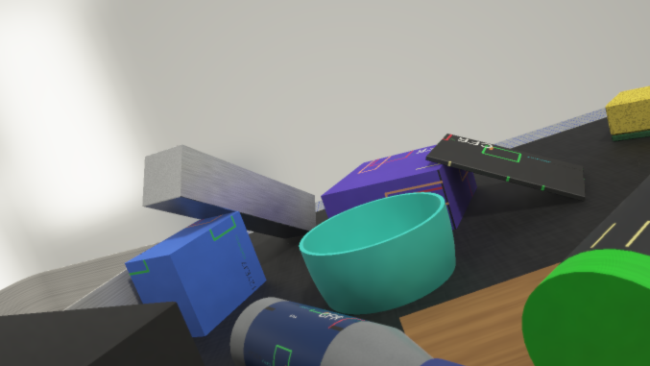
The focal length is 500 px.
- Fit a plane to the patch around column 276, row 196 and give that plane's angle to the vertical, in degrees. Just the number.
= 0
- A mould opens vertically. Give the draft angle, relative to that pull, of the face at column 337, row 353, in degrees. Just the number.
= 60
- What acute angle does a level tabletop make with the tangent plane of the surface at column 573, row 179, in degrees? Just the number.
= 28
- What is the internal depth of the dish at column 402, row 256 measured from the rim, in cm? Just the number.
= 4.0
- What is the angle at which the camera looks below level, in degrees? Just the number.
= 10
